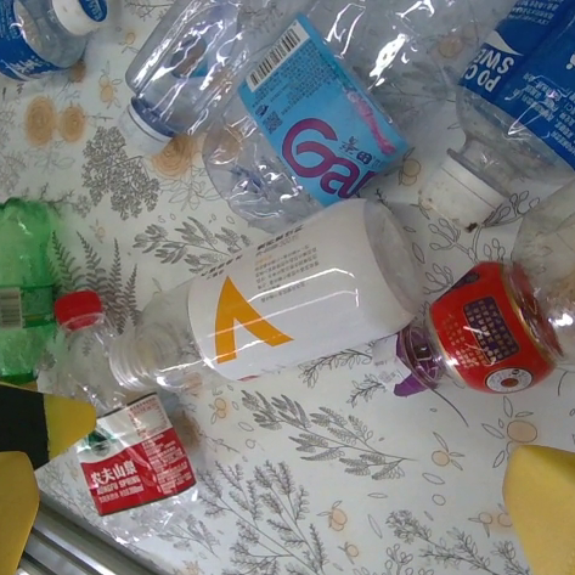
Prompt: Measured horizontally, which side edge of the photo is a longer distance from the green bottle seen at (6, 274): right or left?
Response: right

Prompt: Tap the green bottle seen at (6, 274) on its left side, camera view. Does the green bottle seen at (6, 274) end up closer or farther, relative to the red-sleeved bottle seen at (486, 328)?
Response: closer

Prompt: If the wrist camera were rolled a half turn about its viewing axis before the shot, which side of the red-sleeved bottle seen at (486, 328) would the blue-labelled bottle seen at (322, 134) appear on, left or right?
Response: right

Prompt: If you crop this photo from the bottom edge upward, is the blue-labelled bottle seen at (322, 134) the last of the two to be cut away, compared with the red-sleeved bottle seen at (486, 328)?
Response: yes

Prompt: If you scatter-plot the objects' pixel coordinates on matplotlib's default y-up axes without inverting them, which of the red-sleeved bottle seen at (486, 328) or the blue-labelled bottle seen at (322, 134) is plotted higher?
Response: the red-sleeved bottle

